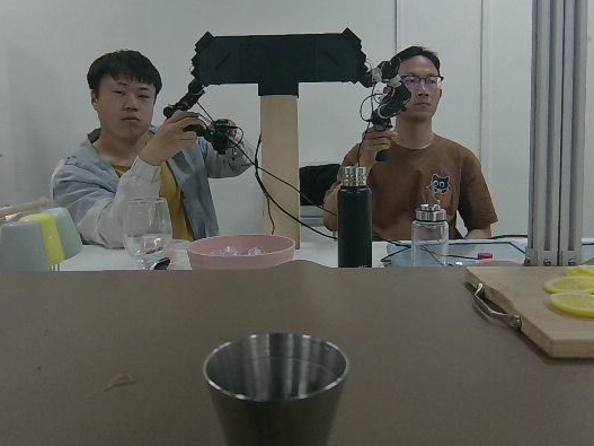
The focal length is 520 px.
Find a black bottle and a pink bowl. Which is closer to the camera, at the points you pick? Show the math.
Black bottle: at (355, 194), depth ≈ 104.1 cm
Pink bowl: at (277, 253), depth ≈ 87.8 cm
Depths: 87.8 < 104.1
Answer: pink bowl
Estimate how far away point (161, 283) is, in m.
0.682
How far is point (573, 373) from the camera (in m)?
0.408
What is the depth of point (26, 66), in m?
2.519
